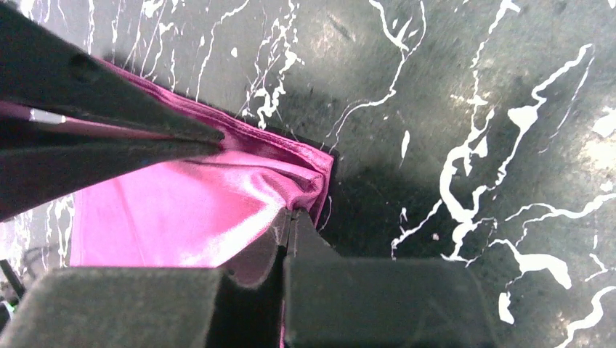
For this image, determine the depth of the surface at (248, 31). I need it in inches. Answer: 6.2
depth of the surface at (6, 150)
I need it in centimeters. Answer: 7.6
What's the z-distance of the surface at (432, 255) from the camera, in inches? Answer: 4.9
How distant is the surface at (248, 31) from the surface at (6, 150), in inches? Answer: 4.5
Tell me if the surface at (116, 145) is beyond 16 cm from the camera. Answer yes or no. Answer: no
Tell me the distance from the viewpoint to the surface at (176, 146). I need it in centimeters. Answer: 13.4
